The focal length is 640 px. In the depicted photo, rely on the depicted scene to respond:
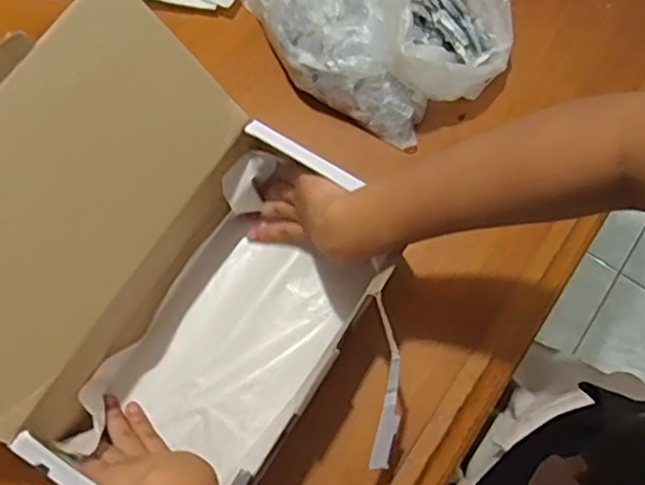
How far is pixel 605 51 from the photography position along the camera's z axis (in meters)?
0.63

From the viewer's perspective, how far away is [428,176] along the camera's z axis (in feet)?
1.27

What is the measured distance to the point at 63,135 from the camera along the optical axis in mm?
416

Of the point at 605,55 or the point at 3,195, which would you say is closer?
the point at 3,195

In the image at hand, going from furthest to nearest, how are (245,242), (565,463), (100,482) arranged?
(245,242) > (100,482) > (565,463)

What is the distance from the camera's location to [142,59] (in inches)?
17.04

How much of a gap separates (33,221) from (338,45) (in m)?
0.29

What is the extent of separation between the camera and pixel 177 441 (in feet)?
1.69

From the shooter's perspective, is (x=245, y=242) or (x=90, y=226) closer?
(x=90, y=226)

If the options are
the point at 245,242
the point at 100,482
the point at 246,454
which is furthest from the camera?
the point at 245,242

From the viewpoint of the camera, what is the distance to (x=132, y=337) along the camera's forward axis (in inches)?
20.02

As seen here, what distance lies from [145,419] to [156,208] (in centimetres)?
17.4

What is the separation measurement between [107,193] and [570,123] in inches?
11.85

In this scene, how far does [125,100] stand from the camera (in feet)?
1.43

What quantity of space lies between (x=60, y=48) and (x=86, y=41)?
0.055ft

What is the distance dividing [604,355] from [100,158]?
1.10 metres

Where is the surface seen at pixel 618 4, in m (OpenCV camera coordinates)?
(0.298, -0.239, 0.625)

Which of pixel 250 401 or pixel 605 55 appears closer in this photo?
pixel 250 401

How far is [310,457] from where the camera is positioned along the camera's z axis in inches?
20.41

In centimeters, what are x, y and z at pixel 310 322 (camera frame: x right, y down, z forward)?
(-1.0, 6.6, 54.2)

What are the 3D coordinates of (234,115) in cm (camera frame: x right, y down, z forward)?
(-6.6, -9.7, 48.5)

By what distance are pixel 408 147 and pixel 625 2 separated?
273 millimetres

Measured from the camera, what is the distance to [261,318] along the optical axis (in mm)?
549
